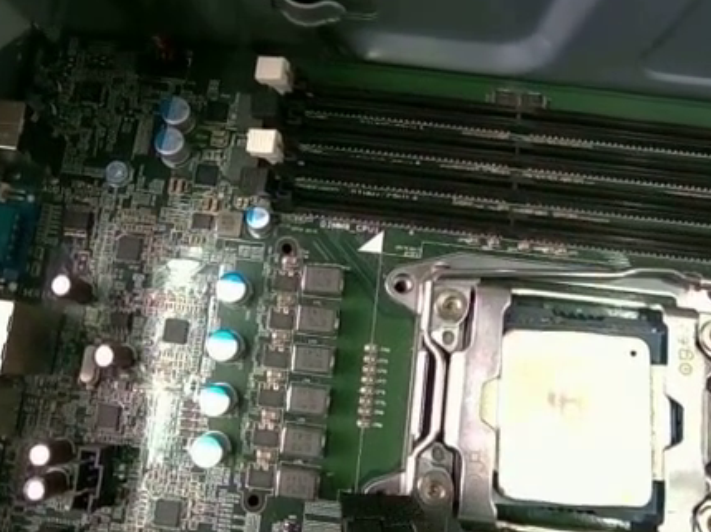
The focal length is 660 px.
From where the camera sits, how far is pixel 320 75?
186mm

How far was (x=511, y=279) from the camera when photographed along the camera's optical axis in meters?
0.18

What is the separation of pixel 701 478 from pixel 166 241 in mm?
150

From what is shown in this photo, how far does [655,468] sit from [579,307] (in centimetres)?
4.3

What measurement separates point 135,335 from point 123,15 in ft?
0.28

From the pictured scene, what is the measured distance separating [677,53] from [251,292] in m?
0.13

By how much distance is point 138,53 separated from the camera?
7.37 inches

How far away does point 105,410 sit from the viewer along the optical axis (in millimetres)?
170

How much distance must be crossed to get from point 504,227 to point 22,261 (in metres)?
0.13

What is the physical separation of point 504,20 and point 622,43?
30 millimetres

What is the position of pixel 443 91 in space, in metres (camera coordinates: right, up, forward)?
(0.025, 0.050, 0.187)

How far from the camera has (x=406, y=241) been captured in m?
0.18

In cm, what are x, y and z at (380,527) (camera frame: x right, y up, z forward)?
(0.5, -5.1, 12.9)

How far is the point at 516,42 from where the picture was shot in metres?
0.18

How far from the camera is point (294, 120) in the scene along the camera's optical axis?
17.2 centimetres

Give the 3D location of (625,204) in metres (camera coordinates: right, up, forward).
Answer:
(0.074, 0.017, 0.181)

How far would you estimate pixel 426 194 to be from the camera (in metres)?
0.18

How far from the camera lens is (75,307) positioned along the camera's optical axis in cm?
17.5
